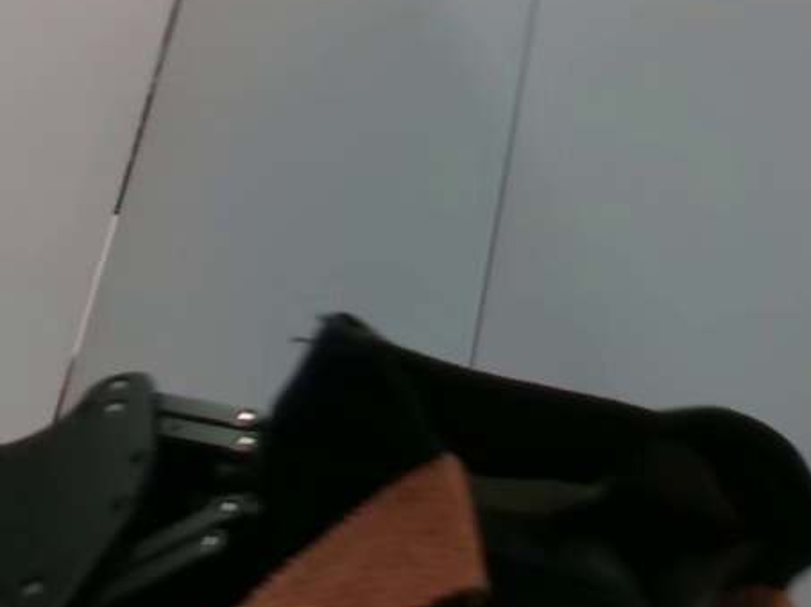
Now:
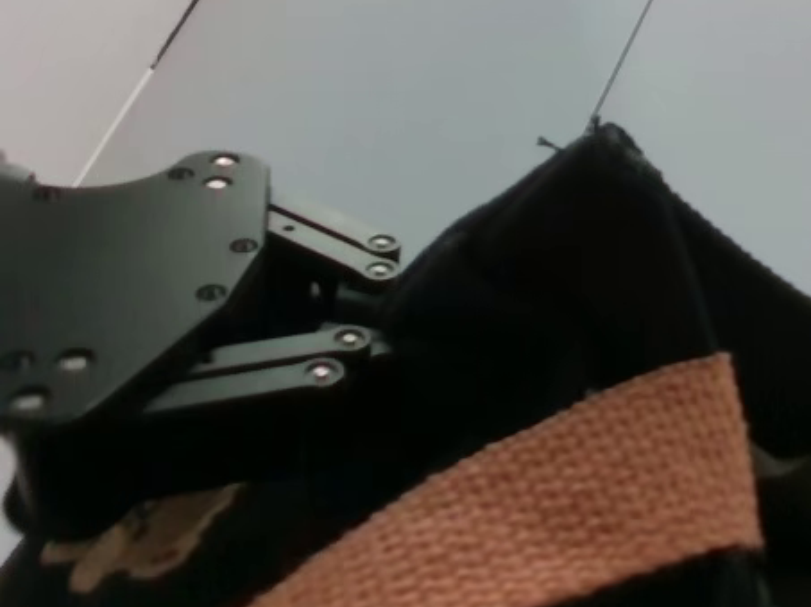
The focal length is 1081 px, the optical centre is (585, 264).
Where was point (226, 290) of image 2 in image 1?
[129, 498]
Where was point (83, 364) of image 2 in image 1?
[38, 587]
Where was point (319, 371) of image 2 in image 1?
[207, 540]
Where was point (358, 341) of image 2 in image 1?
[235, 507]
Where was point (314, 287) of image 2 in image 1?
[203, 466]
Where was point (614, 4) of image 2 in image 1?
[484, 65]
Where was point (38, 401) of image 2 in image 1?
out of view
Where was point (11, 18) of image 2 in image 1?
out of view
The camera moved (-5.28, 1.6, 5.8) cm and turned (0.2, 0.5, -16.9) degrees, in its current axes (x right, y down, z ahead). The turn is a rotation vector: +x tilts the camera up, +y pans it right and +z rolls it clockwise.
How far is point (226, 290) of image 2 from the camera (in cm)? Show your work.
Same point in image 1: (129, 498)
Lens distortion: small
With the camera's turn undone = (129, 498) rotated by (-0.2, -0.5, 16.9) degrees = (69, 358)
Shift in x = 69 − 226 = -157 px
Pixels from centre = 69 − 585 = -516 px
Depth = (focal length × move right − pixels from centre × move ahead) / shift = (1081 × (-5.28) − (-516) × 5.8) / (-157) = (-5707.68 − (-2992.8)) / (-157) = -2714.88 / (-157) = 17.3 cm
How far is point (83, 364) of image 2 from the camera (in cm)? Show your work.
Same point in image 1: (38, 587)
Lens distortion: small
With the camera's turn undone = (38, 587) rotated by (-0.2, -0.5, 16.9) degrees = (-46, 417)
Shift in x = -46 − 83 = -129 px
Pixels from centre = -46 − 585 = -631 px
Depth = (focal length × move right − pixels from centre × move ahead) / shift = (1081 × (-5.28) − (-631) × 5.8) / (-129) = (-5707.68 − (-3659.8)) / (-129) = -2047.88 / (-129) = 15.9 cm
